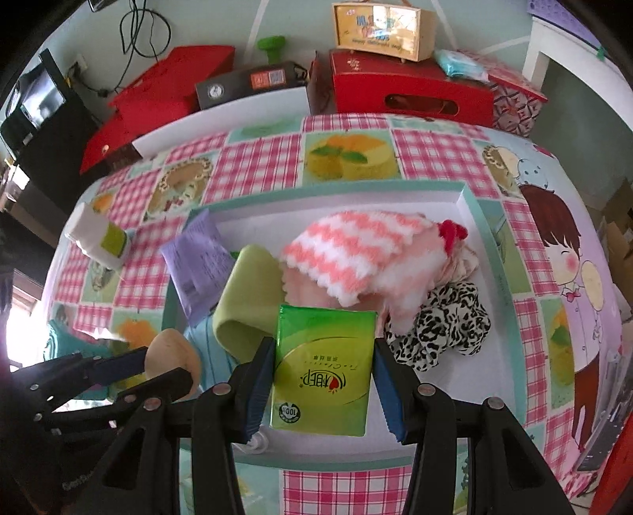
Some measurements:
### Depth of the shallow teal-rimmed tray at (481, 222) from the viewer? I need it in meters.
0.185

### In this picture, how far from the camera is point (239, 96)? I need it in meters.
0.314

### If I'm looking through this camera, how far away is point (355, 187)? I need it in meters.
0.215

